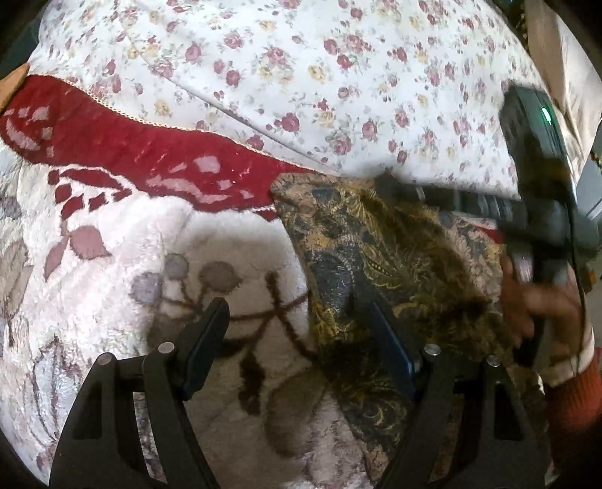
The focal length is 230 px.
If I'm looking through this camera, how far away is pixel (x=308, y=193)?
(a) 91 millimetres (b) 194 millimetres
b

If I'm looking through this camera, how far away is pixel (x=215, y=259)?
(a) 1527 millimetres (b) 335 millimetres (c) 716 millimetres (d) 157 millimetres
d

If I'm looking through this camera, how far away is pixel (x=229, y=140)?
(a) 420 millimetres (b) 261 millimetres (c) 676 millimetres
b

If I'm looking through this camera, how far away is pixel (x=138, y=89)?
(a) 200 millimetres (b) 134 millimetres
a

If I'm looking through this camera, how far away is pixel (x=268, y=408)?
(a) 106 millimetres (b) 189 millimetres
a

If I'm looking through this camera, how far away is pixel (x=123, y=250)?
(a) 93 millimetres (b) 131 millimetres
b

